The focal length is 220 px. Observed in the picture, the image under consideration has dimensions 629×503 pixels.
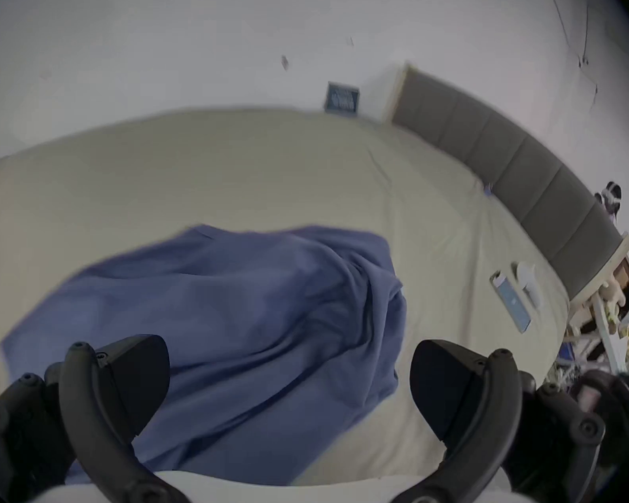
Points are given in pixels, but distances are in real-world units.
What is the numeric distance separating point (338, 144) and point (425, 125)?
53.7 cm

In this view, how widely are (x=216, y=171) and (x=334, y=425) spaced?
425 millimetres

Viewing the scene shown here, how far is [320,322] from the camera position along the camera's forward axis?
221mm

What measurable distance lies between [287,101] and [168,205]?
766 mm

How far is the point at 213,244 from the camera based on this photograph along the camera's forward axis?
253 mm

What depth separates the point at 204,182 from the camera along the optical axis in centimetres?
34.4

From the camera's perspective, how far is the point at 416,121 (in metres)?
0.84

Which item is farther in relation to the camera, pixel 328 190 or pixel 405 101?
pixel 405 101

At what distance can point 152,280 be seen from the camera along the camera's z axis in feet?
0.68

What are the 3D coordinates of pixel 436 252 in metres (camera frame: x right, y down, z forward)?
(0.226, 0.005, 0.380)

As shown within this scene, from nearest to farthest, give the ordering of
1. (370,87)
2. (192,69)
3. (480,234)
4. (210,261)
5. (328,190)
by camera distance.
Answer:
1. (210,261)
2. (328,190)
3. (480,234)
4. (192,69)
5. (370,87)

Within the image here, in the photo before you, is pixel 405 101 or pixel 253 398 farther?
pixel 405 101

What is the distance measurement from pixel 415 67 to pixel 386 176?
2.719 feet

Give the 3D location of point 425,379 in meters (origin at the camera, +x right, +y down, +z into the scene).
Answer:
(0.046, 0.052, 0.076)

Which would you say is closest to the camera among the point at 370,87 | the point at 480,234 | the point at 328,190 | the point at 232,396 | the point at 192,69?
the point at 232,396

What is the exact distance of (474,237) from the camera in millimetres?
454

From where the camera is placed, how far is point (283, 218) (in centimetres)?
33.5

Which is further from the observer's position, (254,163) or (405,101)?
(405,101)

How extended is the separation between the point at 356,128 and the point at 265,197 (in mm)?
588

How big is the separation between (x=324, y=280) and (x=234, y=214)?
0.18 metres

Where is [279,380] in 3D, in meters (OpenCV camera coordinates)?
(-0.030, 0.120, 0.185)

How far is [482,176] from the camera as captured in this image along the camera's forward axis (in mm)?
649

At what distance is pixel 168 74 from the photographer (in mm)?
501
